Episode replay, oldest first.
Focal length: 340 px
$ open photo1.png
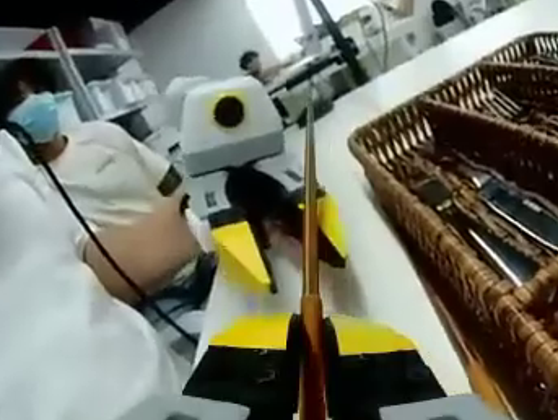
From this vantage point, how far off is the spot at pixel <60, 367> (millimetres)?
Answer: 183
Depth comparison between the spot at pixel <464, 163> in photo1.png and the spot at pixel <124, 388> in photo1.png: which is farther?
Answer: spot at pixel <464, 163> in photo1.png
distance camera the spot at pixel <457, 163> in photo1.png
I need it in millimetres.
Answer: 251
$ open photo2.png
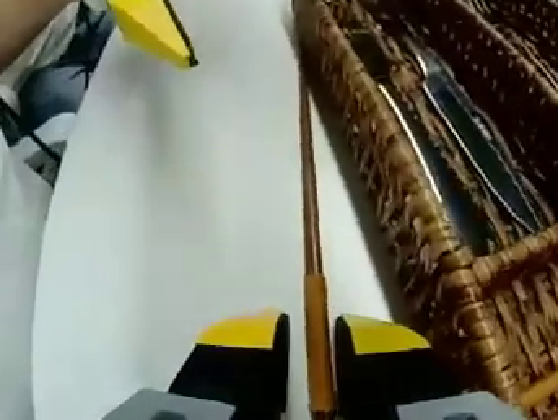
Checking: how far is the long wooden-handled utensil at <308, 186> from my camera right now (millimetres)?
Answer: 161
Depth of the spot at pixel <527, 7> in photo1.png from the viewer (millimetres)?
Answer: 560
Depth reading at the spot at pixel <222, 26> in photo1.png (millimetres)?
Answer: 3323
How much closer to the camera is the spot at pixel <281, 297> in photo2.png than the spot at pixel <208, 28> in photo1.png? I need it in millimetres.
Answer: 3207
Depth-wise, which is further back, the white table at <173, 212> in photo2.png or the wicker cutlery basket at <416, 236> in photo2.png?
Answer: white table
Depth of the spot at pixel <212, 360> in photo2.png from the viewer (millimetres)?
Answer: 84
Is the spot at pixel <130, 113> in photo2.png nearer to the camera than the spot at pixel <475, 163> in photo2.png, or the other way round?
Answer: spot at pixel <475, 163> in photo2.png
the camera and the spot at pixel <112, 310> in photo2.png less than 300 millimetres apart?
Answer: Yes
